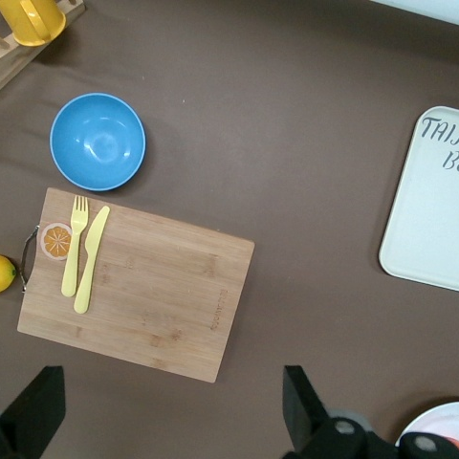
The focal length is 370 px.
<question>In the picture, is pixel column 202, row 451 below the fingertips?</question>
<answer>Yes.</answer>
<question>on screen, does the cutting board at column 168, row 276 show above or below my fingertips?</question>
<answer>Above.</answer>
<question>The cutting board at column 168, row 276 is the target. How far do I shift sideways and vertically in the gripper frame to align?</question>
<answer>Left: 0.036 meters and down: 0.041 meters.</answer>
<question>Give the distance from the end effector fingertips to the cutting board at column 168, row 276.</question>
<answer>0.415 meters.</answer>
